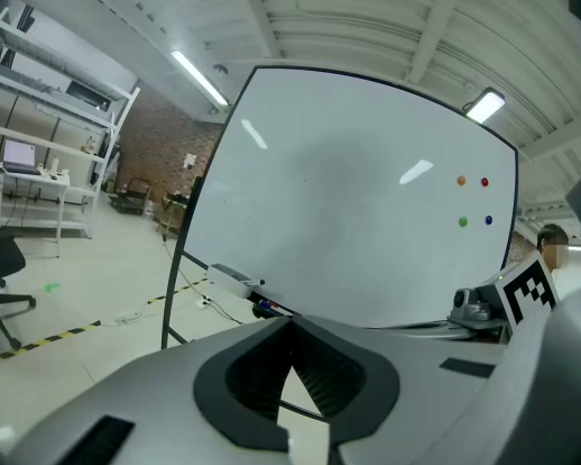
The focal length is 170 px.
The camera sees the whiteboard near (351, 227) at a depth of 49.4 cm.
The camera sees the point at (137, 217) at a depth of 290.6 cm.
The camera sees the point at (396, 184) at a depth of 45.8 cm.
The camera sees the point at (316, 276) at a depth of 52.0 cm.
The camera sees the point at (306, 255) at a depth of 52.8 cm.
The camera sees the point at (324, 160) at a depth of 51.2 cm.
